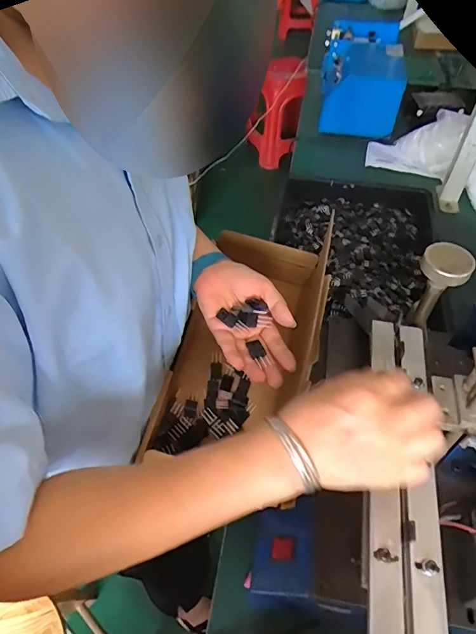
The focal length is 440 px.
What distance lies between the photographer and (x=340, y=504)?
0.489 m

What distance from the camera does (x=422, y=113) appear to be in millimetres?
1463

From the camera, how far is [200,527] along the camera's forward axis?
1.047 feet

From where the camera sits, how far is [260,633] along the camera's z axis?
0.569 meters

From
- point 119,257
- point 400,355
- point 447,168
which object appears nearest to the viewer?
point 119,257

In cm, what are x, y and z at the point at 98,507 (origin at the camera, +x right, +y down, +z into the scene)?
(-9.1, 12.4, 28.6)

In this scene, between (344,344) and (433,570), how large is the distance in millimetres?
360

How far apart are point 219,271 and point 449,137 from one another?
40.27 inches

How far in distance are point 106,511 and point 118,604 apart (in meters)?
1.342

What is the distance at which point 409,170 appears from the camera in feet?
4.379

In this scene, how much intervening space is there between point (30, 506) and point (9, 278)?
145 millimetres

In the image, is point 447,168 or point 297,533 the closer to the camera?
point 297,533

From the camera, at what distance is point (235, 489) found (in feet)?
1.058

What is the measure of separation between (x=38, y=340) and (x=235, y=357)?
0.199 meters

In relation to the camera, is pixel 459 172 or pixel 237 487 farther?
pixel 459 172

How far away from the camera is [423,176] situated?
131.7cm

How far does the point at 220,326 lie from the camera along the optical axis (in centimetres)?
48.1

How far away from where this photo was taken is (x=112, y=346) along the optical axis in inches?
14.73

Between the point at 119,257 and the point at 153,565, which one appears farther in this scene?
the point at 153,565

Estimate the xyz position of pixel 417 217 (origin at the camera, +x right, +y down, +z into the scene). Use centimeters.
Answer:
(45.0, -24.9, 110.2)

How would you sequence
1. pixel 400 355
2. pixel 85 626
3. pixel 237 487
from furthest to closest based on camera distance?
1. pixel 85 626
2. pixel 400 355
3. pixel 237 487

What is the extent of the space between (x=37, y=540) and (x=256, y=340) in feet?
0.920

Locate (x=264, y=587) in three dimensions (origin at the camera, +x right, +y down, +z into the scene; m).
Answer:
(0.030, 0.302, 0.492)
